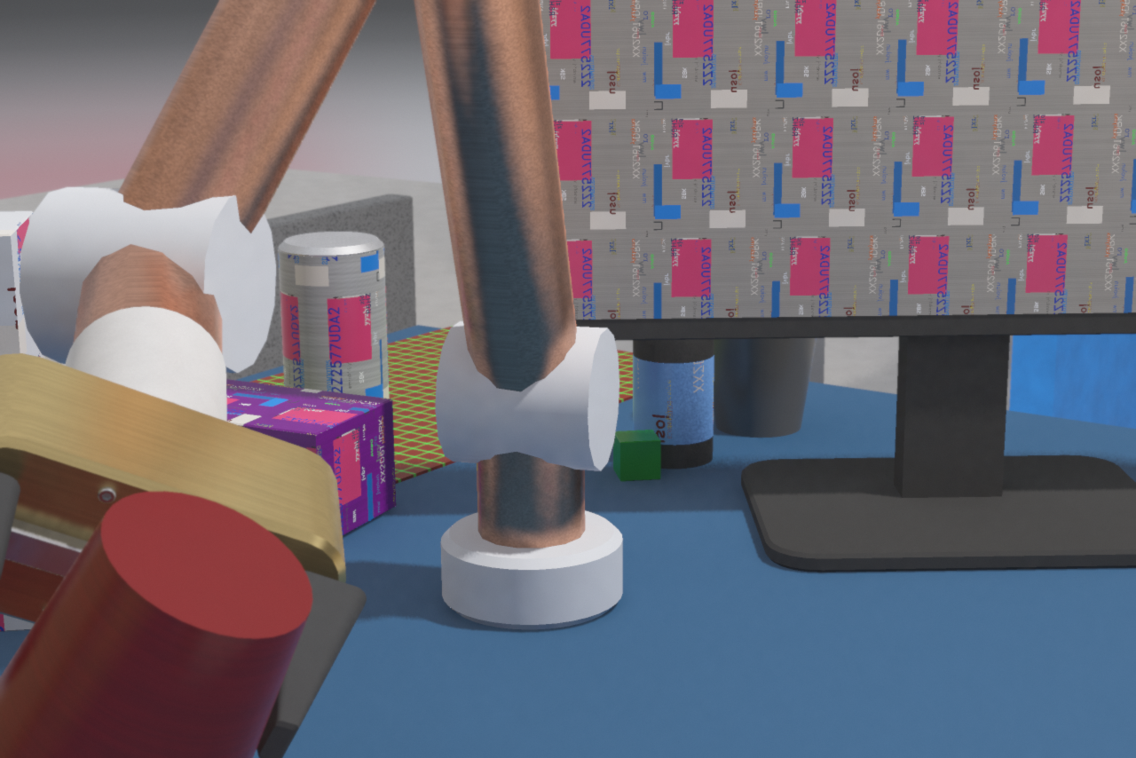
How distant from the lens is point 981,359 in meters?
1.024

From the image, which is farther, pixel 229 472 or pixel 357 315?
pixel 357 315

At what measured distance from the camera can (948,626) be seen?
2.908 ft

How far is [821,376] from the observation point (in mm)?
3487

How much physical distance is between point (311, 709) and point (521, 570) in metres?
0.125

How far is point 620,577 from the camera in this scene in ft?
2.992

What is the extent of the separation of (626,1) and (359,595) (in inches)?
19.05

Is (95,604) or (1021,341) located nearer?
(95,604)

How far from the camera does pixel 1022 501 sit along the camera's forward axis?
1034 mm

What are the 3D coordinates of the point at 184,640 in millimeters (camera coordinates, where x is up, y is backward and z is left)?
(-62, -452, 91)

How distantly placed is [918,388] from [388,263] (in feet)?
9.794

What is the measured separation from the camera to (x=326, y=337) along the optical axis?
1.174 m

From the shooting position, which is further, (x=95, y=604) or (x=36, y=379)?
(x=36, y=379)

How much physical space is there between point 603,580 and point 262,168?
0.289 meters

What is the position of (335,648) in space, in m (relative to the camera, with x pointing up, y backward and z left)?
(-0.077, -0.546, 0.067)

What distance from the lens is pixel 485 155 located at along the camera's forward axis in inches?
31.42

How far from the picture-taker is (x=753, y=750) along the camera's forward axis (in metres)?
0.760
